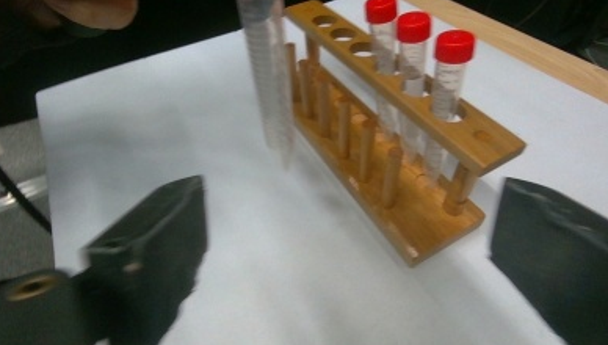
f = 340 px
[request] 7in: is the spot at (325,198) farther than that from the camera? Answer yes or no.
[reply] yes
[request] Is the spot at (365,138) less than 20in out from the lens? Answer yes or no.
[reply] yes
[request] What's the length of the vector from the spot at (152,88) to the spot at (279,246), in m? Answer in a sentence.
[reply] The 3D distance between the spot at (152,88) and the spot at (279,246) comes to 0.265m.
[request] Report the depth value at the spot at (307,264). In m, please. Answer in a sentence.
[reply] In this image, the depth of the spot at (307,264) is roughly 0.242m.
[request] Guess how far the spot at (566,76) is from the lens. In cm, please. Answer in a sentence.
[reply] The camera is separated from the spot at (566,76) by 39.8cm.
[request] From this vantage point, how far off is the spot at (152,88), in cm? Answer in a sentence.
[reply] The spot at (152,88) has a depth from the camera of 40.2cm.
